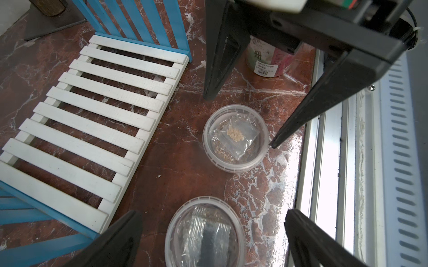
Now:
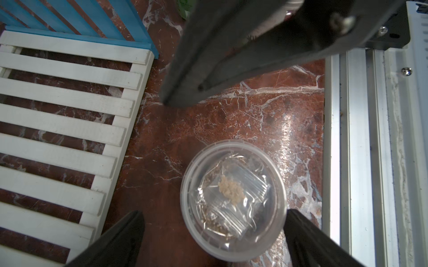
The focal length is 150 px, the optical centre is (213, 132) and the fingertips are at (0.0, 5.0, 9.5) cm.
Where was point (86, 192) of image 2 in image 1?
[132, 138]
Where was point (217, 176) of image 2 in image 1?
[225, 127]
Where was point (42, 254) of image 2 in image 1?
[96, 175]
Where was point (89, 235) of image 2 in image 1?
[130, 165]
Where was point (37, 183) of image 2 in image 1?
[100, 128]
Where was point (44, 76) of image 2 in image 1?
[113, 64]
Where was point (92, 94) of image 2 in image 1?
[144, 78]
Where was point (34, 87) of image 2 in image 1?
[106, 70]
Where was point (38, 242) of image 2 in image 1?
[96, 165]
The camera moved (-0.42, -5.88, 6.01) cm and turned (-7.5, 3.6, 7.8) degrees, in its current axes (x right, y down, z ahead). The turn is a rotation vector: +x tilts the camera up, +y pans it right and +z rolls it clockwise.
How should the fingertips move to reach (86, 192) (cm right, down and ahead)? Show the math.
In image 1: (132, 138)
Lens distortion: small
Without the rotation = (132, 138) rotated by (7.5, -3.6, -7.8) degrees = (120, 130)
Disparity in y = 130 - 192 = -62 px
Pixels from centre = 130 - 132 = -2 px
Depth = (focal length * move down - pixels from centre * move ahead) / disparity = (150 * (-5.88) - (-2) * 6.01) / (-62) = (-882 - (-12.02)) / (-62) = -869.98 / (-62) = 14.0 cm
Right of the camera: about -11.9 cm
Down from the camera: about 5.2 cm
From the fingertips = (right, down, depth) - fingertips = (-11.9, 5.2, 14.0) - (0.0, 5.0, 9.5) = (-11.9, 0.2, 4.5) cm
Would closing now pinch that exact spot? no
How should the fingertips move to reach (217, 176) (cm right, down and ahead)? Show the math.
In image 1: (225, 127)
Lens distortion: small
Without the rotation = (225, 127) rotated by (7.5, -3.6, -7.8) degrees = (214, 106)
Disparity in y = 106 - 176 = -70 px
Pixels from centre = 106 - 132 = -26 px
Depth = (focal length * move down - pixels from centre * move ahead) / disparity = (150 * (-5.88) - (-26) * 6.01) / (-70) = (-882 - (-156.26)) / (-70) = -725.74 / (-70) = 10.4 cm
Right of the camera: about 0.3 cm
Down from the camera: about 2.9 cm
From the fingertips = (right, down, depth) - fingertips = (0.3, 2.9, 10.4) - (0.0, 5.0, 9.5) = (0.3, -2.1, 0.9) cm
Would closing now pinch that exact spot? no
